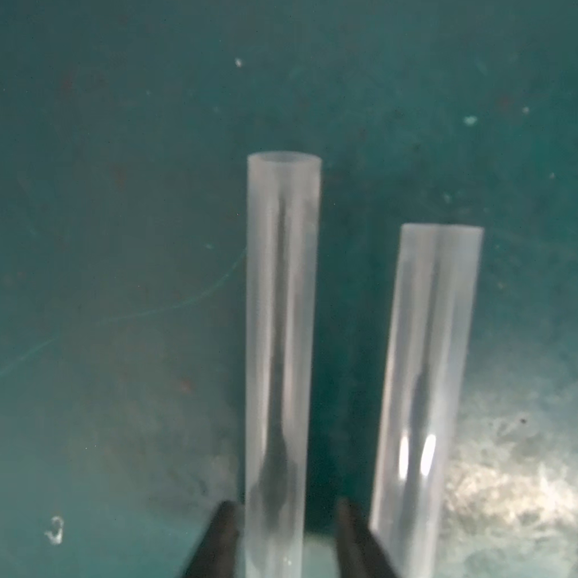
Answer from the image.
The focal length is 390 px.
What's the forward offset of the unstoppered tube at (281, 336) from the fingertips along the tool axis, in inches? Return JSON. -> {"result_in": 0.5}
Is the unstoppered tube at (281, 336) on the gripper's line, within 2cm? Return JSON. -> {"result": false}
